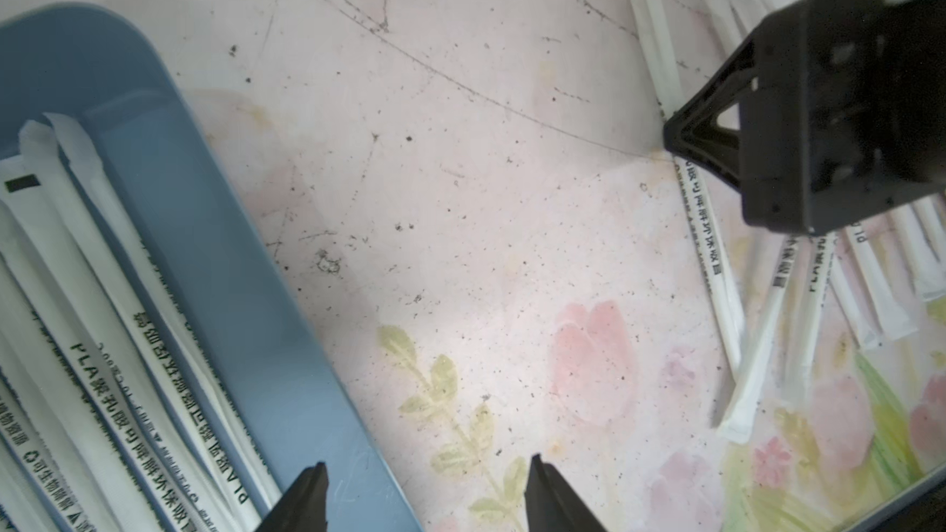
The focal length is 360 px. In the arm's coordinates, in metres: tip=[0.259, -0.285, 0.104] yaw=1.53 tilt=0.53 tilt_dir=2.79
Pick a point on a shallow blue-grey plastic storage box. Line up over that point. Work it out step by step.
Shallow blue-grey plastic storage box: pixel (66, 59)
Going straight down, the gripper lands at: (400, 398)
Error right in the image: about -0.125 m
Error up in the image: about 0.129 m
Image right, in the arm's axes = (cos(yaw), sin(yaw)) = (cos(1.53), sin(1.53)) = (0.041, 0.999)
Image up, in the arm's axes = (-sin(yaw), cos(yaw)) = (-0.999, 0.041)
Move = error right * image right + error up * image up = -0.125 * (0.041, 0.999) + 0.129 * (-0.999, 0.041) = (-0.134, -0.120) m
Goal = tip + move = (0.259, -0.285) + (-0.134, -0.120) = (0.125, -0.405) m
Distance to move = sqrt((-0.134)^2 + (-0.120)^2) = 0.180 m
Lined up before moving (within 0.02 m)? 0.180 >= 0.02, so no
